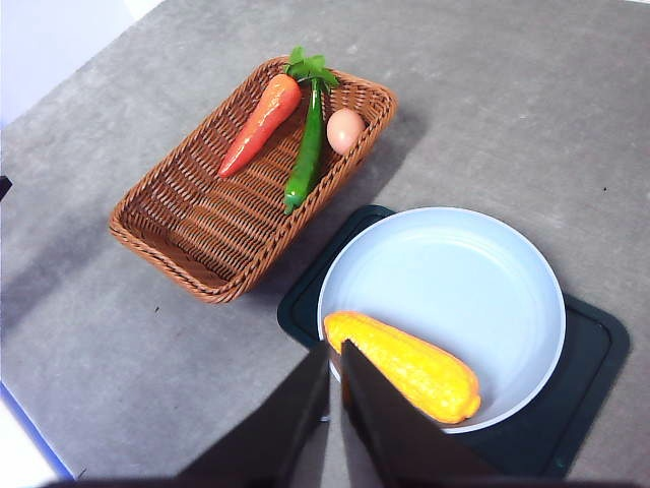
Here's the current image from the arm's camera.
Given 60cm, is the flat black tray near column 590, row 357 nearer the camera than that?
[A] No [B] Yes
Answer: [B] Yes
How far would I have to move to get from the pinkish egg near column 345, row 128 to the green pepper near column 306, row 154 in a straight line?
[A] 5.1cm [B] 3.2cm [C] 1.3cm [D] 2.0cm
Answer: [A] 5.1cm
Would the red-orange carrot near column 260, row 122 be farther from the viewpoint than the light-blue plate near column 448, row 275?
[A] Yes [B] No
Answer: [A] Yes
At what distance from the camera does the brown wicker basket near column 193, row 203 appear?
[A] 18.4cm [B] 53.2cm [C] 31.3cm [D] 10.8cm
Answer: [B] 53.2cm
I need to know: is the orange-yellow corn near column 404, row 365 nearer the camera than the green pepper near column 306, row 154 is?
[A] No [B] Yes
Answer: [B] Yes
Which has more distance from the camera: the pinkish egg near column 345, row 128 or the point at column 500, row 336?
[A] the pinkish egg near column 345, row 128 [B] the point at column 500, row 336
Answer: [A] the pinkish egg near column 345, row 128
